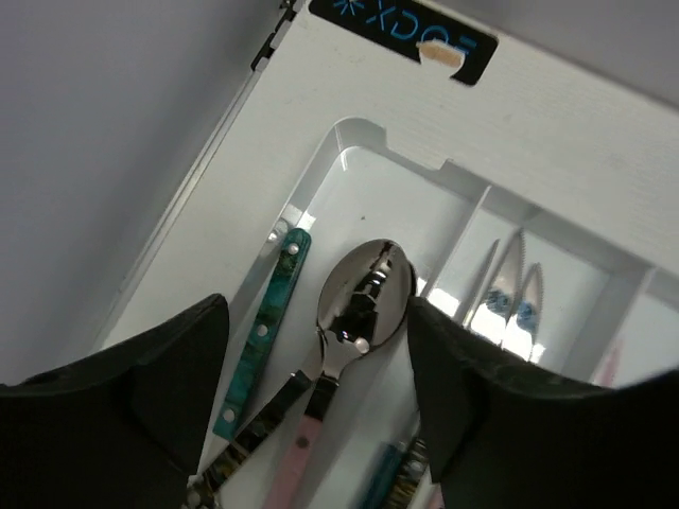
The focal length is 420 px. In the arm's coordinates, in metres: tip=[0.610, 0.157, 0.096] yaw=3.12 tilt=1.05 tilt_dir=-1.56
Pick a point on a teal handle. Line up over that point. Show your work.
Teal handle: pixel (271, 322)
Spot straight below the gripper: (326, 310)
Gap right in the image ≈ -0.031 m
Gap up in the image ≈ -0.006 m
Image right, in the arm's axes = (cos(yaw), sin(yaw)) = (cos(3.12), sin(3.12)) = (-1.000, 0.022)
Image up, in the arm's axes = (-sin(yaw), cos(yaw)) = (-0.022, -1.000)
Move = gap right * image right + gap up * image up = -0.031 * (-1.000, 0.022) + (-0.006) * (-0.022, -1.000) = (0.031, 0.005) m
Goal = tip + move = (0.610, 0.157) + (0.031, 0.005) = (0.641, 0.162) m
Distance to move = sqrt(0.031^2 + 0.005^2) = 0.031 m
Lined up already (within 0.02 m)? 0.031 >= 0.02, so no
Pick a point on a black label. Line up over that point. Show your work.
Black label: pixel (404, 37)
Spot straight below the gripper: (326, 310)
Gap right in the image ≈ 0.044 m
Gap up in the image ≈ 0.158 m
Image right, in the arm's axes = (cos(yaw), sin(yaw)) = (cos(3.12), sin(3.12)) = (-1.000, 0.022)
Image up, in the arm's axes = (-sin(yaw), cos(yaw)) = (-0.022, -1.000)
Move = gap right * image right + gap up * image up = 0.044 * (-1.000, 0.022) + 0.158 * (-0.022, -1.000) = (-0.047, -0.157) m
Goal = tip + move = (0.610, 0.157) + (-0.047, -0.157) = (0.563, 0.000) m
Distance to move = sqrt((-0.047)^2 + (-0.157)^2) = 0.164 m
Lined up already (within 0.02 m)? 0.164 >= 0.02, so no
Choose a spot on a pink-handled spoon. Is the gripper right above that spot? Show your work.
Pink-handled spoon: pixel (366, 292)
Spot straight below the gripper: (326, 310)
Gap right in the image ≈ 0.019 m
Gap up in the image ≈ 0.008 m
Image right, in the arm's axes = (cos(yaw), sin(yaw)) = (cos(3.12), sin(3.12)) = (-1.000, 0.022)
Image up, in the arm's axes = (-sin(yaw), cos(yaw)) = (-0.022, -1.000)
Move = gap right * image right + gap up * image up = 0.019 * (-1.000, 0.022) + 0.008 * (-0.022, -1.000) = (-0.019, -0.008) m
Goal = tip + move = (0.610, 0.157) + (-0.019, -0.008) = (0.591, 0.149) m
Distance to move = sqrt((-0.019)^2 + (-0.008)^2) = 0.021 m
Lined up (within 0.02 m)? 0.021 >= 0.02, so no
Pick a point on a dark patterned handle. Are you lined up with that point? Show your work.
Dark patterned handle: pixel (255, 435)
Spot straight below the gripper: (326, 310)
Gap right in the image ≈ -0.037 m
Gap up in the image ≈ -0.061 m
Image right, in the arm's axes = (cos(yaw), sin(yaw)) = (cos(3.12), sin(3.12)) = (-1.000, 0.022)
Image up, in the arm's axes = (-sin(yaw), cos(yaw)) = (-0.022, -1.000)
Move = gap right * image right + gap up * image up = -0.037 * (-1.000, 0.022) + (-0.061) * (-0.022, -1.000) = (0.038, 0.060) m
Goal = tip + move = (0.610, 0.157) + (0.038, 0.060) = (0.648, 0.217) m
Distance to move = sqrt(0.038^2 + 0.060^2) = 0.071 m
Lined up (within 0.02 m)? 0.071 >= 0.02, so no
